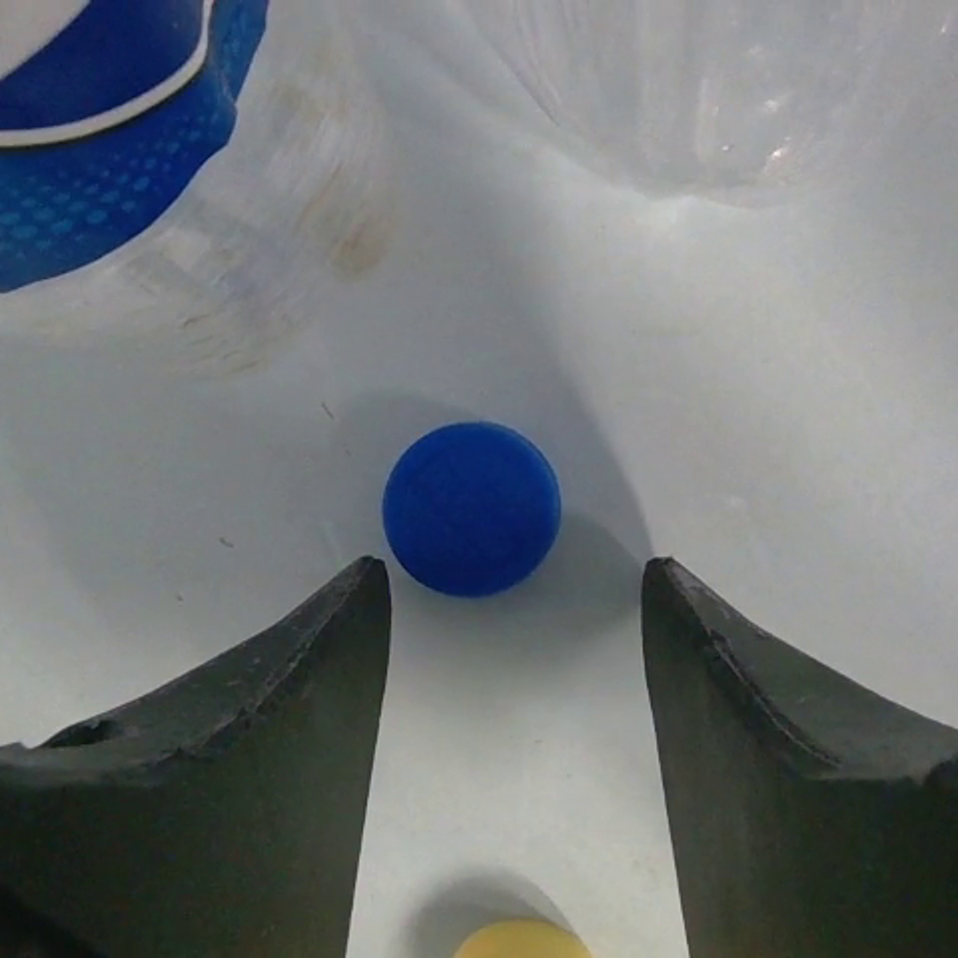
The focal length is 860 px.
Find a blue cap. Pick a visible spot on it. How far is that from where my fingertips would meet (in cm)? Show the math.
Where the fingertips would meet: pixel (513, 583), depth ~ 14.9 cm
Blue cap: pixel (472, 509), depth ~ 14.2 cm
Forward = object depth - fingertip depth = 14.2 - 14.9 = -0.7 cm
Right of the fingertips ~ -0.7 cm
Down from the fingertips ~ -1.3 cm
Straight-line distance = sqrt(forward**2 + right**2 + down**2) = sqrt((-0.7)**2 + (-0.7)**2 + (-1.3)**2) = 1.6 cm
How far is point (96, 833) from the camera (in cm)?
5.0
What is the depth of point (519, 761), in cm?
15.5
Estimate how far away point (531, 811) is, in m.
0.15
